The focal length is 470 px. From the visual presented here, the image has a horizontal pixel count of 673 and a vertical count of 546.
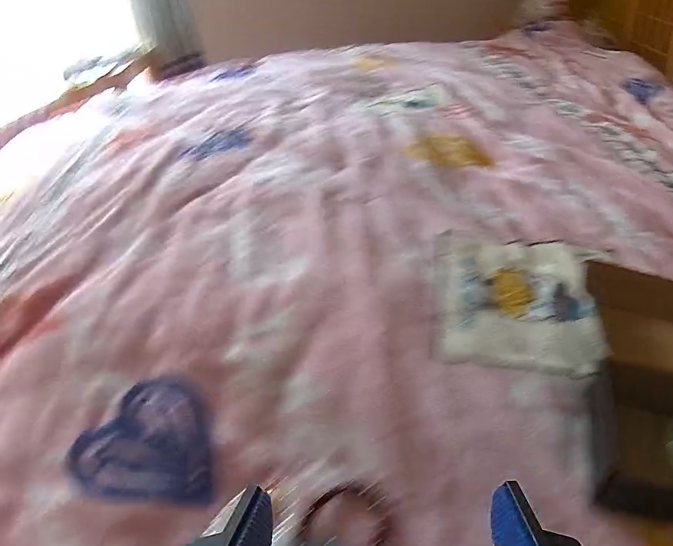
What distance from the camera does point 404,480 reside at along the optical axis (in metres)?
0.265

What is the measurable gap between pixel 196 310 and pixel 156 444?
13.6 centimetres

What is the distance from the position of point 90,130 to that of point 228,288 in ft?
2.792

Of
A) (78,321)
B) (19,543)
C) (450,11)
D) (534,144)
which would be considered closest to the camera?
(19,543)

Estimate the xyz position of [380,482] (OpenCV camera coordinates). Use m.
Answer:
(0.026, 0.128, 0.268)

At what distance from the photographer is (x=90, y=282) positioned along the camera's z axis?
1.568ft

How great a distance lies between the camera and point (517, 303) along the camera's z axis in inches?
15.00

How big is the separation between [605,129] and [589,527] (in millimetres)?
682

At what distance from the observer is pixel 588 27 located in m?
1.320

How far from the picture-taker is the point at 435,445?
27.8cm

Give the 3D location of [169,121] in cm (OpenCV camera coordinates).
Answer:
(-35.0, -33.3, 92.2)

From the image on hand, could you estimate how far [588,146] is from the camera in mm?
626

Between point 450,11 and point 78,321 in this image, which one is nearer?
point 78,321

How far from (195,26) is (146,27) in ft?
1.830

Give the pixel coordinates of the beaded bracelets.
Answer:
(344,532)

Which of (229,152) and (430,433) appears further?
(229,152)

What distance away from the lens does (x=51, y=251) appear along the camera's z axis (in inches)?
21.70

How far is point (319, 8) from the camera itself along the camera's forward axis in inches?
66.44
